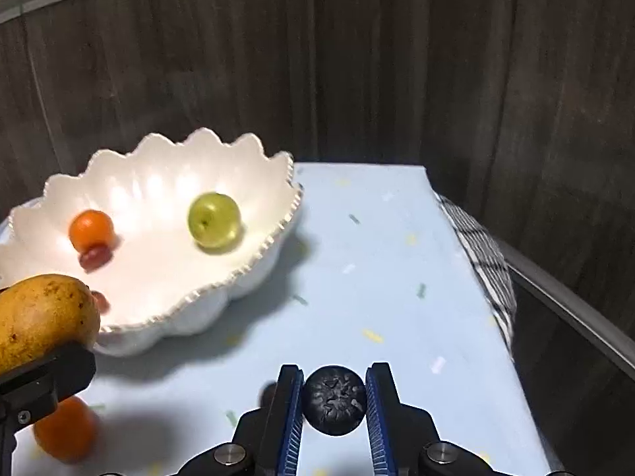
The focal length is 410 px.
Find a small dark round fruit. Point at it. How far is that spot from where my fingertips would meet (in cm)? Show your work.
Where the fingertips would meet: at (335, 381), depth ~ 12.9 cm
Small dark round fruit: at (334, 399), depth ~ 10.6 cm
Ahead = object depth - fingertip depth = 10.6 - 12.9 = -2.3 cm
Right of the fingertips ~ 0.0 cm
Down from the fingertips ~ -0.1 cm
Total distance = sqrt(ahead**2 + right**2 + down**2) = sqrt((-2.3)**2 + 0.0**2 + (-0.1)**2) = 2.3 cm
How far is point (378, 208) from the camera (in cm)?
40.1
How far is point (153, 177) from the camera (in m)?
0.407
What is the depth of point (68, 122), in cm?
47.1
